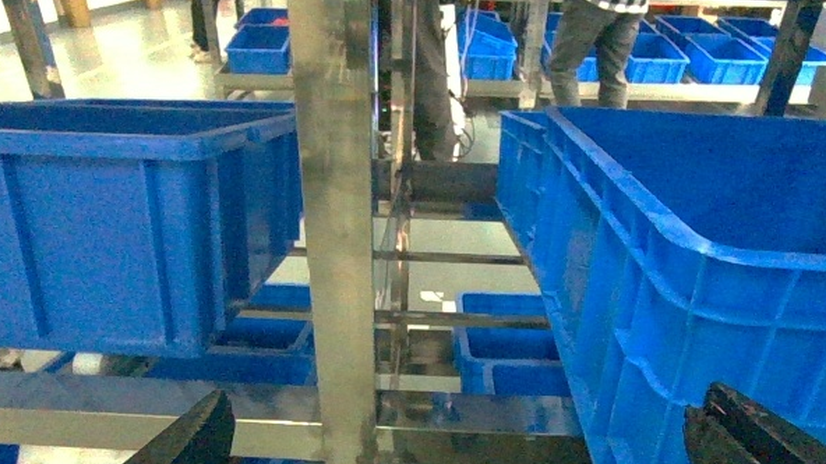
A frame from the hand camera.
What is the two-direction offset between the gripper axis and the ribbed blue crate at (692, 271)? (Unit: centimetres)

10.9 right / 5.2 down

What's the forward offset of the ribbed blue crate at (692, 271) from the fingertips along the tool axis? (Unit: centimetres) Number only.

13.3

